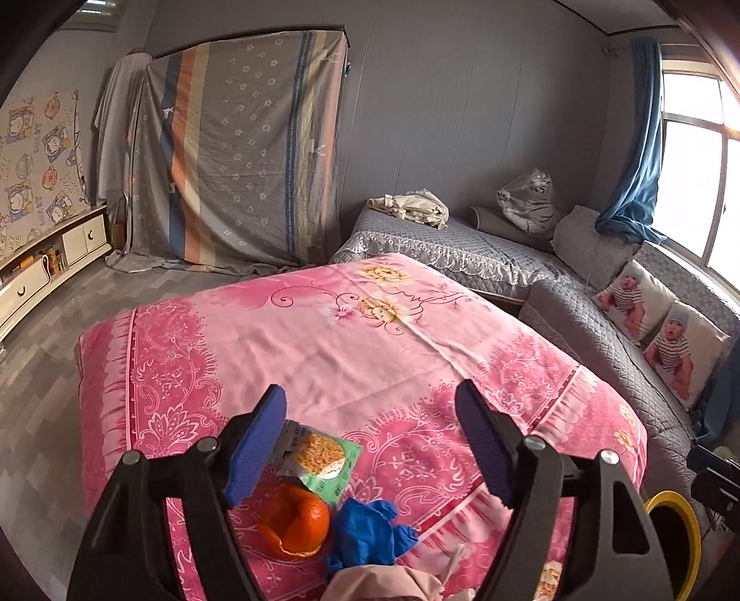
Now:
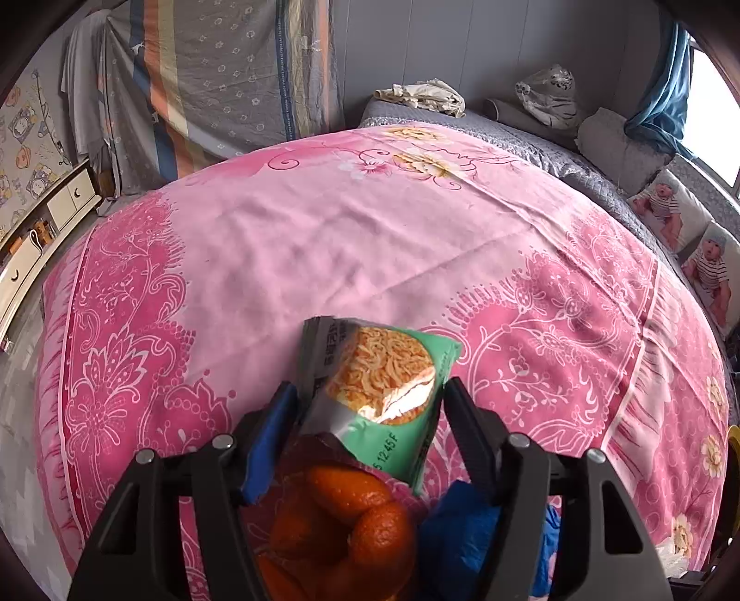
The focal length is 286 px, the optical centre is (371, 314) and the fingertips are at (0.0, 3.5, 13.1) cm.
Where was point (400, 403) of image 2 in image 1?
[328, 470]
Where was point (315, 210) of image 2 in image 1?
[301, 348]
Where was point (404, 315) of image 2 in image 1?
[344, 422]
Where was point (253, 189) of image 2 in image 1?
[260, 321]
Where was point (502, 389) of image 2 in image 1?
[393, 467]
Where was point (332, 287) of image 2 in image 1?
[306, 403]
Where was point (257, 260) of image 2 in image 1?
[264, 379]
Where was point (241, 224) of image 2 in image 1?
[252, 351]
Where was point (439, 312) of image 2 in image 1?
[364, 423]
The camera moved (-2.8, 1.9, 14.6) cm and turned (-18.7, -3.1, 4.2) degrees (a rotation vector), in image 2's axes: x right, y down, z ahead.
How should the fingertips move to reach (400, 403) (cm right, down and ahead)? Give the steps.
In image 1: (328, 470)
Lens distortion: too large to triangulate
Estimated depth ~ 9.4 cm
Right of the camera ~ 1.0 cm
Down from the camera ~ 3.1 cm
Offset = (right, down, depth) - fingertips = (1.0, 3.1, 9.4) - (0.0, 3.5, 13.1) = (1.0, -0.4, -3.7) cm
Between the fingers? maybe
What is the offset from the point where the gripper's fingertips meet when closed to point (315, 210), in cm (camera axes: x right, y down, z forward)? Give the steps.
In image 1: (301, 348)
Lens distortion: too large to triangulate
Estimated depth ~ 22.8 cm
Right of the camera ~ -4.7 cm
Down from the camera ~ -8.8 cm
Offset = (right, down, depth) - fingertips = (-4.7, -8.8, 22.8) - (0.0, 3.5, 13.1) = (-4.7, -12.3, 9.7) cm
Between the fingers? no
